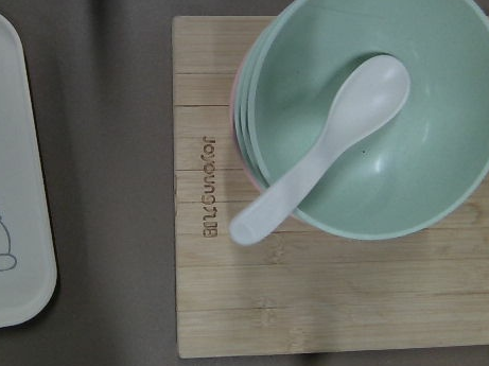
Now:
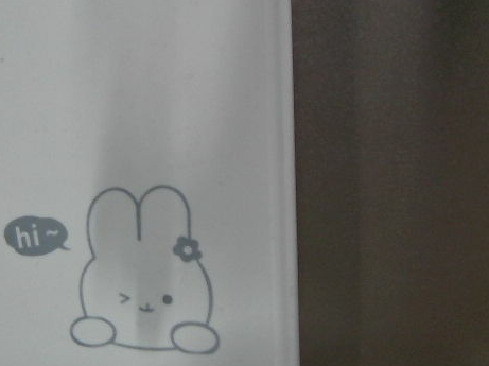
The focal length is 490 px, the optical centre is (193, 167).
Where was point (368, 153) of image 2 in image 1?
[77, 154]
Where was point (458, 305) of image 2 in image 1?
[125, 218]
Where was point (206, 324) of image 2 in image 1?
[8, 253]
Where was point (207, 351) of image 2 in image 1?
[10, 267]
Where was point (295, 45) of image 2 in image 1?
[36, 106]
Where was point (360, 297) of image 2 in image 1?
[82, 223]
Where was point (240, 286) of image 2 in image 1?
[23, 230]
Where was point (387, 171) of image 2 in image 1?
[87, 162]
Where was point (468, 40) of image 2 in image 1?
[113, 99]
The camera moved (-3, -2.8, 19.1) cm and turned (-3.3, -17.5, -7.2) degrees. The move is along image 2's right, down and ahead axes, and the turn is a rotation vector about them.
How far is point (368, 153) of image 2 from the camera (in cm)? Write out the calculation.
In image 1: (77, 154)
Lens distortion: small
Corrected for the turn = (77, 154) rotated by (3.3, 17.5, 7.2) degrees = (233, 121)
Disparity in x = 233 − 368 = -135 px
Pixels from centre = 233 − 193 = 40 px
Depth = (focal length × move right − pixels from centre × move ahead) / disparity = (490 × (-3) − 40 × 19.1) / (-135) = (-1470 − 764) / (-135) = -2234 / (-135) = 16.5 cm
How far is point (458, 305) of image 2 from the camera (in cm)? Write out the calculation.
In image 1: (125, 218)
Lens distortion: small
Corrected for the turn = (125, 218) rotated by (3.3, 17.5, 7.2) degrees = (271, 190)
Disparity in x = 271 − 458 = -187 px
Pixels from centre = 271 − 193 = 78 px
Depth = (focal length × move right − pixels from centre × move ahead) / disparity = (490 × (-3) − 78 × 19.1) / (-187) = (-1470 − 1489.8) / (-187) = -2959.8 / (-187) = 15.8 cm
